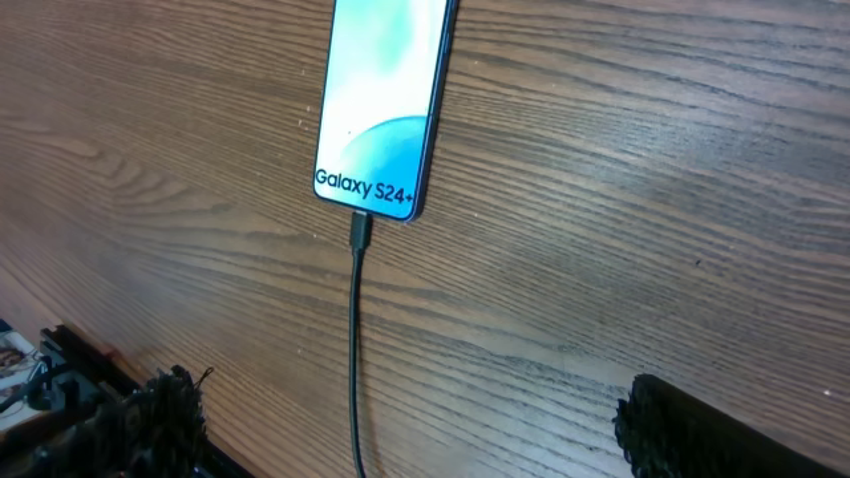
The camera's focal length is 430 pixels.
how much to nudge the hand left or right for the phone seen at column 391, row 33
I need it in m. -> 0.017 metres to the left to line up with the phone seen at column 391, row 33.
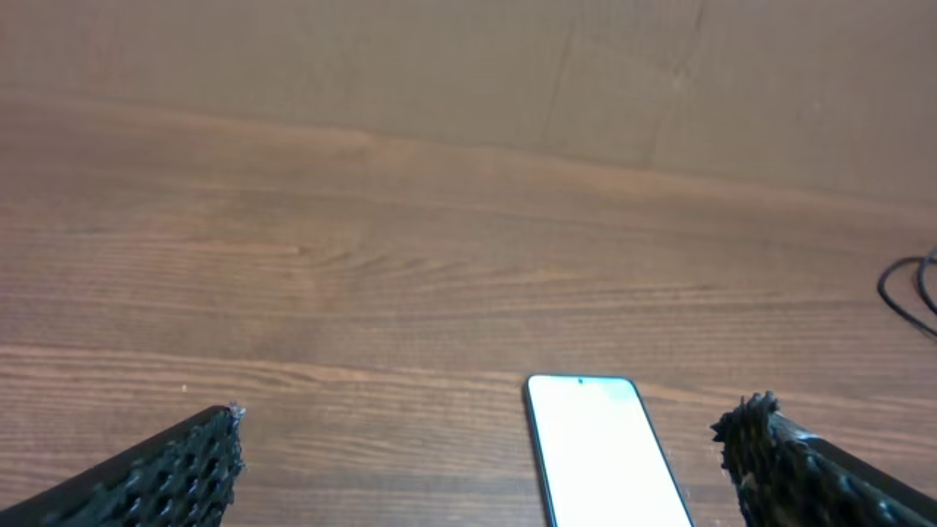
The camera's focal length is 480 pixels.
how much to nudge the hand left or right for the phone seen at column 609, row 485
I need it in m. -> 0.079 metres to the right to line up with the phone seen at column 609, row 485.
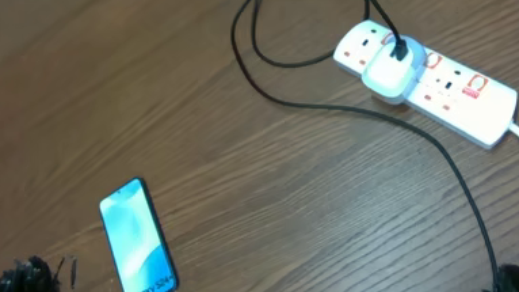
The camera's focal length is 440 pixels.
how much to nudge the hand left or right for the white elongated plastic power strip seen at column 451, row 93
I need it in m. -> 0.181 metres to the right to line up with the white elongated plastic power strip seen at column 451, row 93.
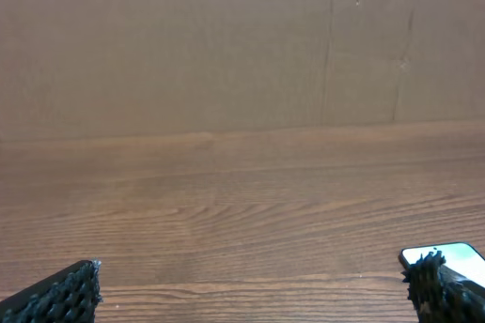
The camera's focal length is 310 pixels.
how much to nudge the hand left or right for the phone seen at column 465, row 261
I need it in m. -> 0.213 metres to the right to line up with the phone seen at column 465, row 261.
